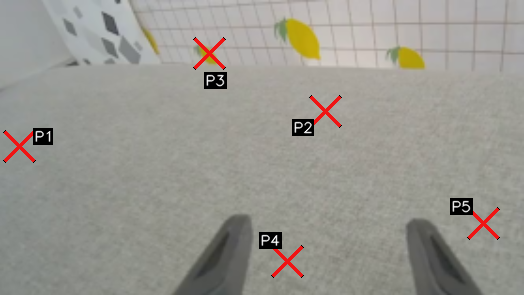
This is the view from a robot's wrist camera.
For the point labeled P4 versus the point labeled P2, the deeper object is the point labeled P2.
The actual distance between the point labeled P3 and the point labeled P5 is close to 42.9 inches.
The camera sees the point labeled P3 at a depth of 45.5 inches.
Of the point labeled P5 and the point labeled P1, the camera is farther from the point labeled P1.
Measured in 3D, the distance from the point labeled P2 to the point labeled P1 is 9.3 inches.
